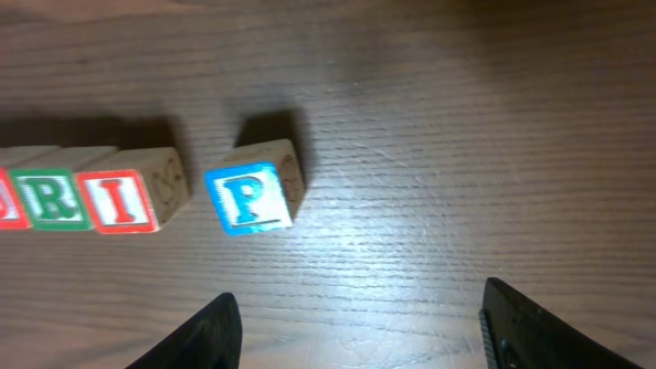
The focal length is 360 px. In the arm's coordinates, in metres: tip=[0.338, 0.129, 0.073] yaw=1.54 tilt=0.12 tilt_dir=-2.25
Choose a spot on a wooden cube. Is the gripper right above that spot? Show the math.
Wooden cube: at (42, 178)
Going straight down, the gripper lands at: (367, 199)
Error right in the picture ≈ -0.136 m
Error up in the picture ≈ 0.016 m
Picture right, in the arm's axes = (cos(yaw), sin(yaw)) = (cos(1.54), sin(1.54)) = (0.031, 1.000)
Picture up, in the arm's axes = (-sin(yaw), cos(yaw)) = (-1.000, 0.031)
Move = error right × picture right + error up × picture up = -0.136 × (0.031, 1.000) + 0.016 × (-1.000, 0.031) = (-0.020, -0.136) m
Target = tip + move = (0.338, 0.129) + (-0.020, -0.136) = (0.318, -0.007) m
Distance to move = √((-0.020)² + (-0.136)²) = 0.137 m
Lined up (within 0.02 m)? 0.137 ≥ 0.02, so no
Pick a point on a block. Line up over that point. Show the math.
Block: at (254, 183)
Going straight down, the gripper lands at: (367, 199)
Error right in the picture ≈ -0.044 m
Error up in the picture ≈ 0.017 m
Picture right, in the arm's axes = (cos(yaw), sin(yaw)) = (cos(1.54), sin(1.54)) = (0.031, 1.000)
Picture up, in the arm's axes = (-sin(yaw), cos(yaw)) = (-1.000, 0.031)
Move = error right × picture right + error up × picture up = -0.044 × (0.031, 1.000) + 0.017 × (-1.000, 0.031) = (-0.018, -0.043) m
Target = tip + move = (0.338, 0.129) + (-0.018, -0.043) = (0.320, 0.086) m
Distance to move = √((-0.018)² + (-0.043)²) = 0.047 m
Lined up to begin with (within 0.02 m)? 0.047 ≥ 0.02, so no
